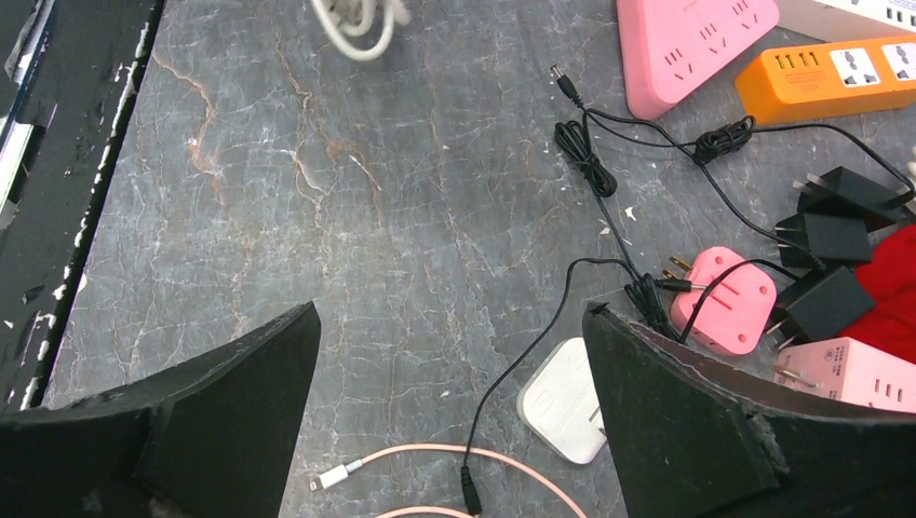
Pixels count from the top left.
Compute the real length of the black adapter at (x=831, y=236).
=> 0.052 meters end to end.
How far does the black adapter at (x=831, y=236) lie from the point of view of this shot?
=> About 0.323 meters from the camera.
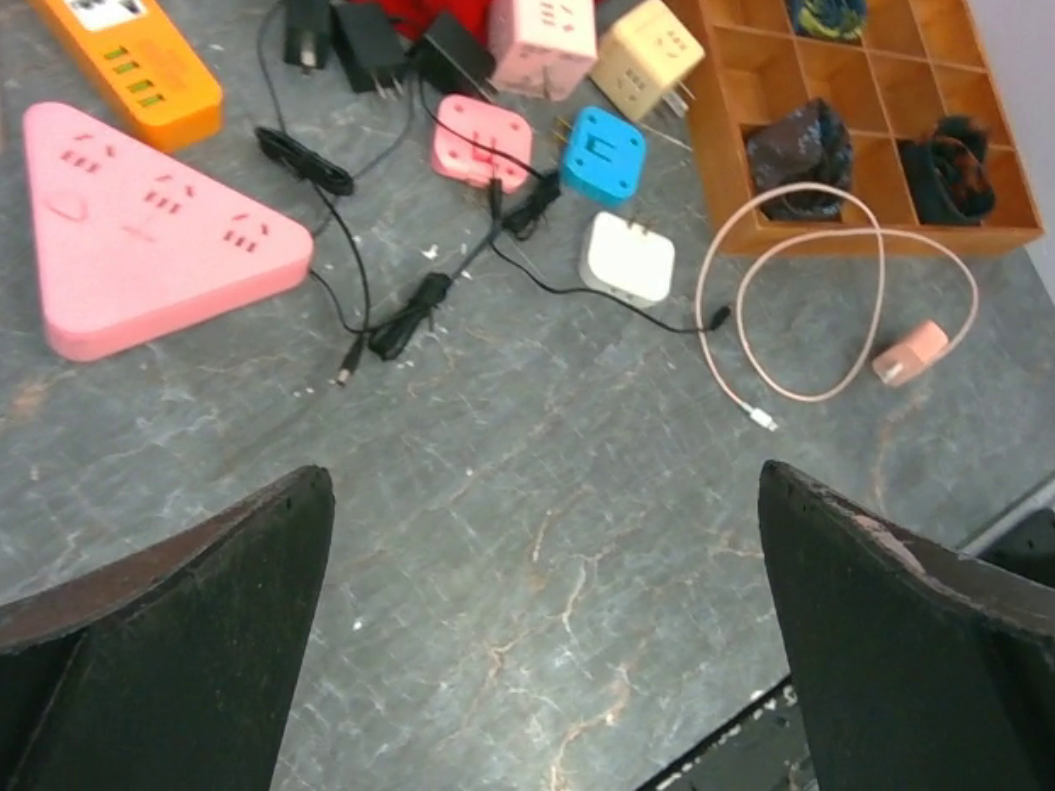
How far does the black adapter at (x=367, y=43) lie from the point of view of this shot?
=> About 0.459 meters from the camera.
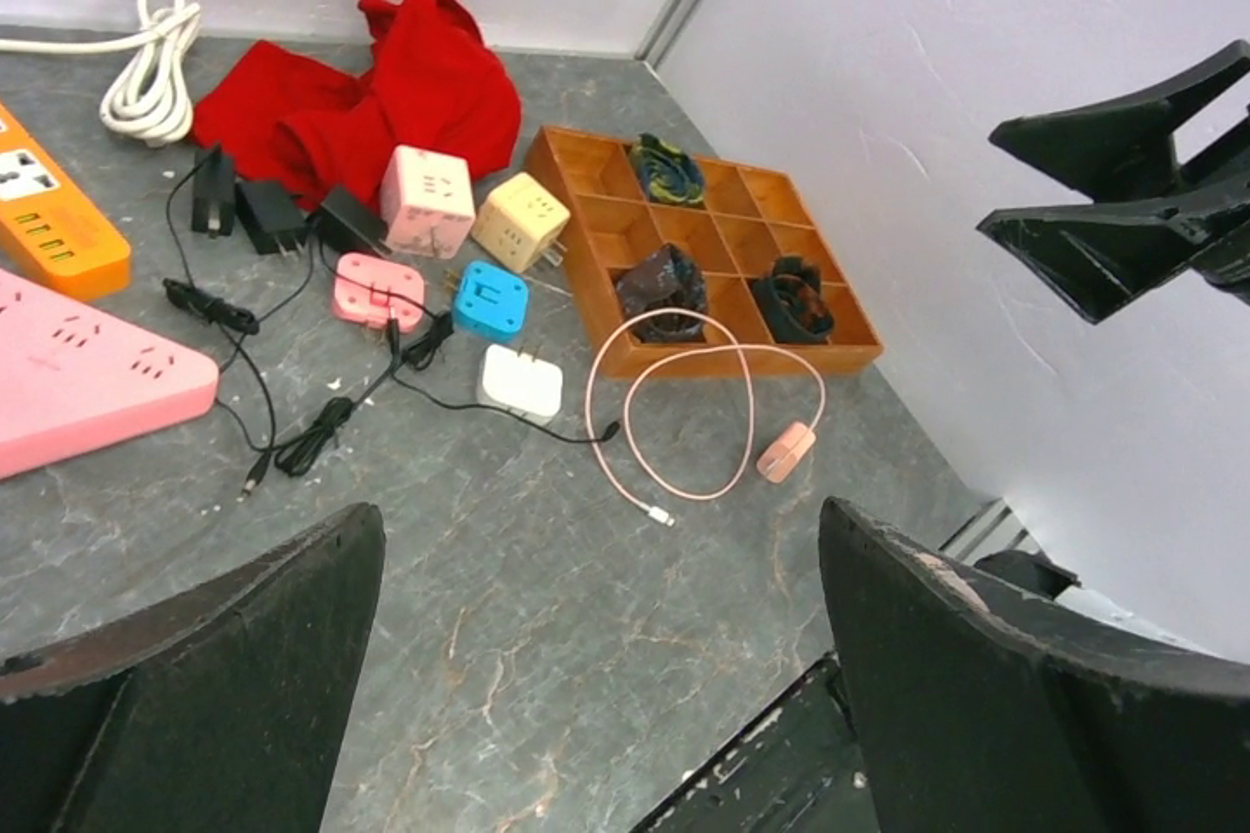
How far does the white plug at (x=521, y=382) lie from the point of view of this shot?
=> About 0.582 meters from the camera.
